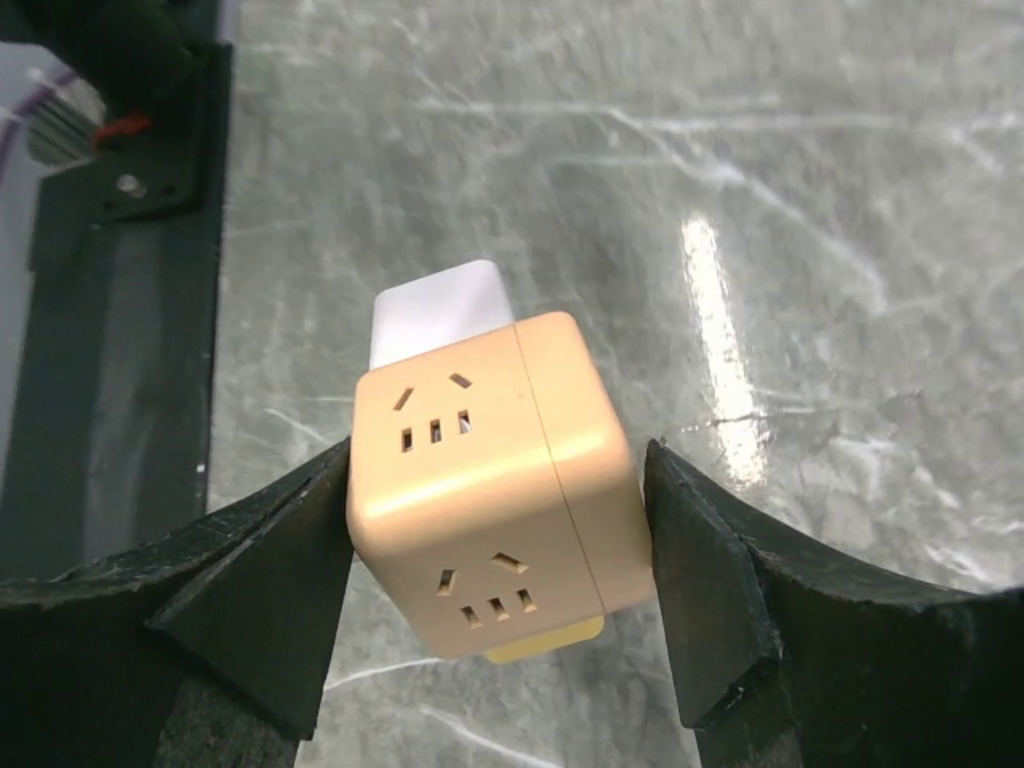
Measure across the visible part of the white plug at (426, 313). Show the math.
Real span ≈ 4.5 cm
Edge pixels: (371, 332), (505, 288)
Span in pixels = √((505 - 371)² + (332 - 288)²) = 141 px
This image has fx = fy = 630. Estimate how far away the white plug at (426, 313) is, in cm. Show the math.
Distance = focal length × real span / span in pixels = 630 × 4.5 / 141 = 20.1 cm
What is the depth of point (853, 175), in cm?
27.1
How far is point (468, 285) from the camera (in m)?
0.20
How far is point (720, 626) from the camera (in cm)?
8.7
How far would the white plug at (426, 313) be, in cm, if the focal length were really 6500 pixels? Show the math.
Distance = focal length × real span / span in pixels = 6500 × 4.5 / 141 = 207.4 cm
